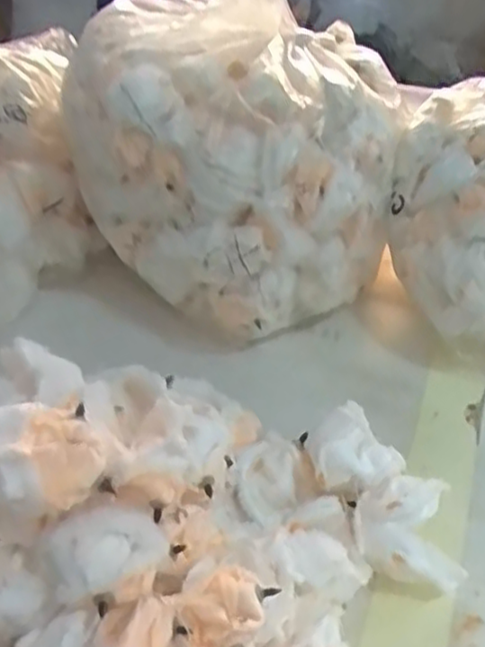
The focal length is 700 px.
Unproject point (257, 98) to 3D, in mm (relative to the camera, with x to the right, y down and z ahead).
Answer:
(12, -157, 511)

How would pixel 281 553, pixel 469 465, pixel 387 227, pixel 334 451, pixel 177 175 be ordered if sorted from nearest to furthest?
pixel 281 553 → pixel 334 451 → pixel 469 465 → pixel 177 175 → pixel 387 227

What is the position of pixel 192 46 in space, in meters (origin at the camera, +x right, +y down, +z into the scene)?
(-0.034, -0.191, 0.510)

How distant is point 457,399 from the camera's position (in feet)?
1.62

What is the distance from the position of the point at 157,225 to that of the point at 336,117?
14.8 centimetres

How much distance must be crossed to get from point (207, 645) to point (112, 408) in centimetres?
12.6

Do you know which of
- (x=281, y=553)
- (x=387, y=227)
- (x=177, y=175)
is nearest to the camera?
(x=281, y=553)

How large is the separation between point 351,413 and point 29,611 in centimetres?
19.5

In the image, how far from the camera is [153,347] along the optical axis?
1.834 feet

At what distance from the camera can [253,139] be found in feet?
1.63

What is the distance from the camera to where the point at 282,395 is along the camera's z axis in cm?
51.4

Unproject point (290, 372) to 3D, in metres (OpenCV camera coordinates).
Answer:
(0.036, 0.037, 0.524)

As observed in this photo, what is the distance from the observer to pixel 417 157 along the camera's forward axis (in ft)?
1.78

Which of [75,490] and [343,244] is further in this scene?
[343,244]

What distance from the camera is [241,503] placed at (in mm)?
399

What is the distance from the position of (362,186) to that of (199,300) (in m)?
0.15

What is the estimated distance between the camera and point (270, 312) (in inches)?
20.26

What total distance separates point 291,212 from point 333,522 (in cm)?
21.8

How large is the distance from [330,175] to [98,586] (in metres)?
0.32

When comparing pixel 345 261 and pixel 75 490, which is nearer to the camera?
pixel 75 490

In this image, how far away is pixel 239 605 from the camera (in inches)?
11.45

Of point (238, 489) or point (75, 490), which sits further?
point (238, 489)

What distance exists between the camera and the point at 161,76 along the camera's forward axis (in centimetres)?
49.2
